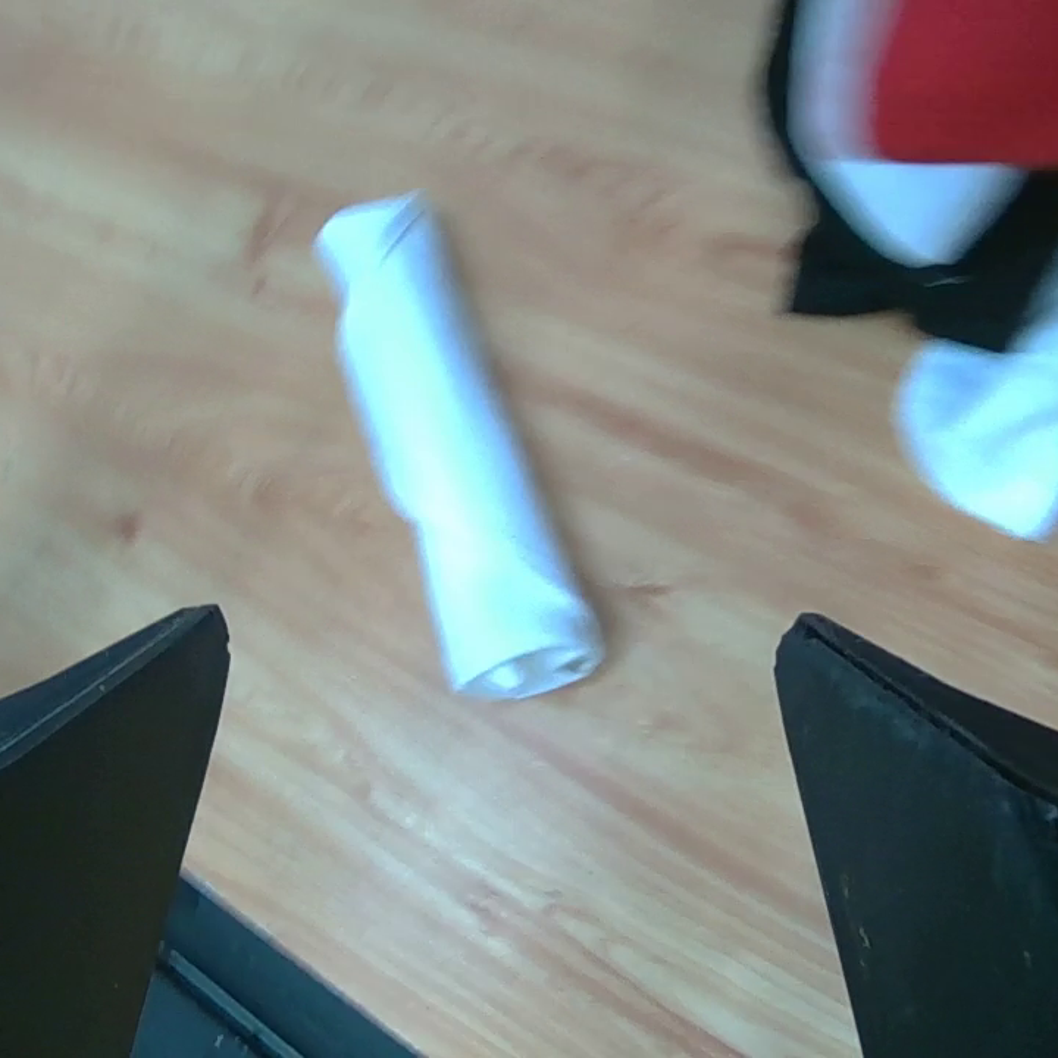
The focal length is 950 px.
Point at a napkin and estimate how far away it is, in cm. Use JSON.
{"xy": [465, 520], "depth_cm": 39.9}
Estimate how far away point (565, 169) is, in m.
0.47
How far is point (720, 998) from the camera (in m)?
0.35
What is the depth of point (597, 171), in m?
0.46
